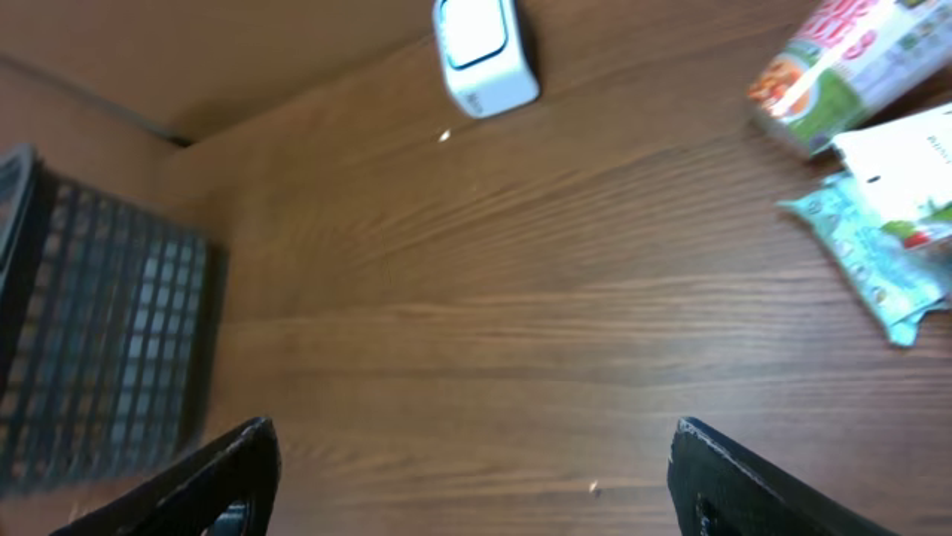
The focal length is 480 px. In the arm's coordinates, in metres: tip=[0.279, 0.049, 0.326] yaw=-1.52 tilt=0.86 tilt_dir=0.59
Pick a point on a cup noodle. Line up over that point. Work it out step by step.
Cup noodle: at (836, 67)
Going straight down, the gripper lands at: (696, 416)
Offset right in the picture ≈ 0.120 m
Offset up in the picture ≈ 0.220 m
Picture right, in the arm's axes = (cos(yaw), sin(yaw)) = (cos(-1.52), sin(-1.52)) = (0.051, -0.999)
Picture up, in the arm's axes = (-sin(yaw), cos(yaw)) = (0.999, 0.051)
Move = offset right * picture right + offset up * picture up = 0.120 * (0.051, -0.999) + 0.220 * (0.999, 0.051) = (0.226, -0.109) m
Goal = tip + move = (0.279, 0.049) + (0.226, -0.109) = (0.505, -0.060) m
Length of the move = sqrt(0.226^2 + (-0.109)^2) = 0.251 m
Lined up already (within 0.02 m)? 0.251 >= 0.02, so no
